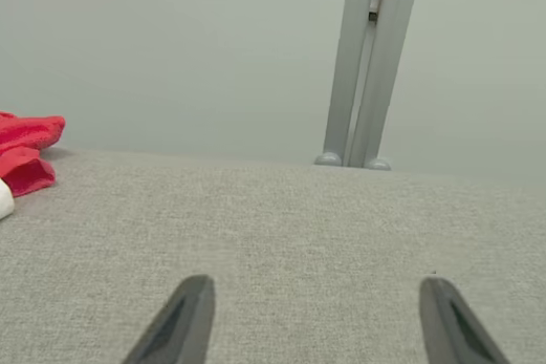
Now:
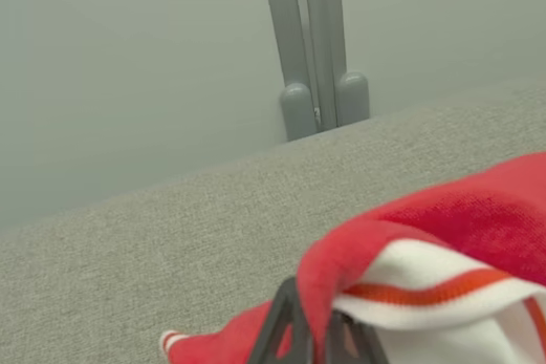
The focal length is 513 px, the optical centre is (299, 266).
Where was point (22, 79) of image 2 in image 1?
[114, 70]
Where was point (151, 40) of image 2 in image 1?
[228, 77]
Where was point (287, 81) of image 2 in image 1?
[325, 150]
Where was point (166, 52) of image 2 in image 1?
[235, 91]
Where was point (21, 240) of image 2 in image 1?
[87, 151]
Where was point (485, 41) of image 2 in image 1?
[493, 172]
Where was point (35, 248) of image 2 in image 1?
[97, 157]
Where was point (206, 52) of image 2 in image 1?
[267, 103]
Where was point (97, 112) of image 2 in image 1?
[162, 119]
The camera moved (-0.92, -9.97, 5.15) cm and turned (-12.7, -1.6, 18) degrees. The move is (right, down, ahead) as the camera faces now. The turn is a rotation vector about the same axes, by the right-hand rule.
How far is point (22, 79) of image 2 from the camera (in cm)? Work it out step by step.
Same point in image 1: (114, 70)
Lens distortion: small
Without the rotation = (114, 70) rotated by (12.7, 1.6, -18) degrees = (37, 6)
Shift in y = 6 − 79 = -73 px
Pixels from centre = 6 − 266 = -260 px
Depth = (focal length × move down − pixels from centre × move ahead) / shift = (513 × (-9.97) − (-260) × 5.15) / (-73) = (-5114.61 − (-1339)) / (-73) = -3775.61 / (-73) = 51.7 cm
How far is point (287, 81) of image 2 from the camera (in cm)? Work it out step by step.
Same point in image 1: (325, 150)
Lens distortion: small
Without the rotation = (325, 150) rotated by (12.7, 1.6, -18) degrees = (283, 19)
Shift in y = 19 − 81 = -62 px
Pixels from centre = 19 − 266 = -247 px
Depth = (focal length × move down − pixels from centre × move ahead) / shift = (513 × (-9.97) − (-247) × 5.15) / (-62) = (-5114.61 − (-1272.05)) / (-62) = -3842.56 / (-62) = 62.0 cm
